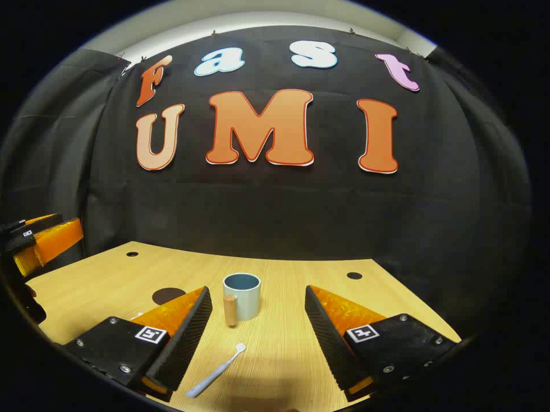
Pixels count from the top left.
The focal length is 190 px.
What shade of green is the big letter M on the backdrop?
The big letter M isn't green; it is orange.

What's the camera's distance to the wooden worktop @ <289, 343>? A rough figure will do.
25 cm

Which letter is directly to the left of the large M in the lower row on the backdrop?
The letter U is directly to the left of the large M.

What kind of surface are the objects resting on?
They are resting on a light wood-coloured tabletop.

